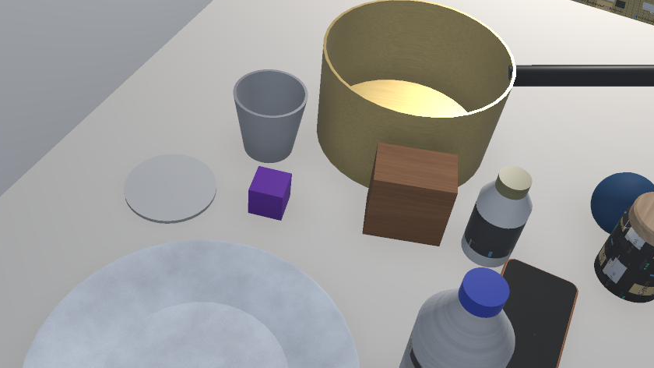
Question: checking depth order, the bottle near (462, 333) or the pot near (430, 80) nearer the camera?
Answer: The bottle

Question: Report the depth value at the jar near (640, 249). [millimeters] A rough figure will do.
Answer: Roughly 612 millimetres

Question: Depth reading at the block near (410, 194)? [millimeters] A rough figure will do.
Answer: Roughly 638 millimetres

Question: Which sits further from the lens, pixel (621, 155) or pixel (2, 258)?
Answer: Pixel (621, 155)

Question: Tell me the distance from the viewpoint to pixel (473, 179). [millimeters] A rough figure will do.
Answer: Roughly 755 millimetres

